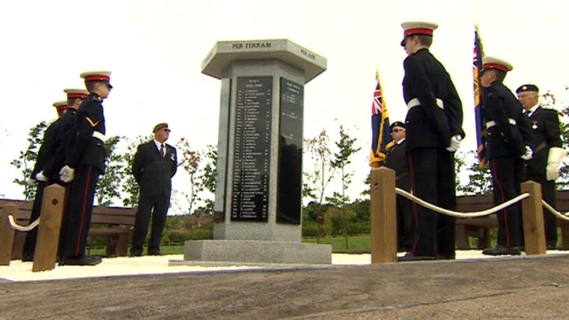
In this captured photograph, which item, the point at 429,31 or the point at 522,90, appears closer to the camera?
the point at 429,31

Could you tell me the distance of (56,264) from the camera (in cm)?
679

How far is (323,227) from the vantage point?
2172cm

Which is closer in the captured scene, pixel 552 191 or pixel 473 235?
pixel 552 191

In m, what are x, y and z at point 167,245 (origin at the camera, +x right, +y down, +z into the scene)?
(-4.09, 2.96, 19.72)

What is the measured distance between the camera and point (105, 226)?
13.7 m

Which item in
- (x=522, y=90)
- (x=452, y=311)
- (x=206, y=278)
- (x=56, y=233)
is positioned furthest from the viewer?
(x=522, y=90)

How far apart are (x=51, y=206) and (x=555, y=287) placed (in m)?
4.76

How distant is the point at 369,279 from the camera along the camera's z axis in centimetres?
402

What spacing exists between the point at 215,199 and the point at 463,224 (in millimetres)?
4664

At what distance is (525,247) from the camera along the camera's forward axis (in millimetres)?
6750

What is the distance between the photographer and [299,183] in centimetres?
812

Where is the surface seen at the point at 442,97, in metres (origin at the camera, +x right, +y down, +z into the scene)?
(1.64, -0.65, 5.88)

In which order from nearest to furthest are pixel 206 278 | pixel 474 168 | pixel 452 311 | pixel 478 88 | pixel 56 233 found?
pixel 452 311 → pixel 206 278 → pixel 56 233 → pixel 478 88 → pixel 474 168

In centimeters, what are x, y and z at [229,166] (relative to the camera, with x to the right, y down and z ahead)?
(-75, 10, 781)

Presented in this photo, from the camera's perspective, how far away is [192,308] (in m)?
3.38

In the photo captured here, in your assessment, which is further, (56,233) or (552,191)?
(552,191)

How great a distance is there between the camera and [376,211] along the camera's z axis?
5.15m

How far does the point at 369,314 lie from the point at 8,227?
5.94 metres

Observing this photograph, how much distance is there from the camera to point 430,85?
5668 mm

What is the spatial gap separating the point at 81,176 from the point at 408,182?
5247 mm

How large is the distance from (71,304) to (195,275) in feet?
3.99

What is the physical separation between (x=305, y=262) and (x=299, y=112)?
220 centimetres
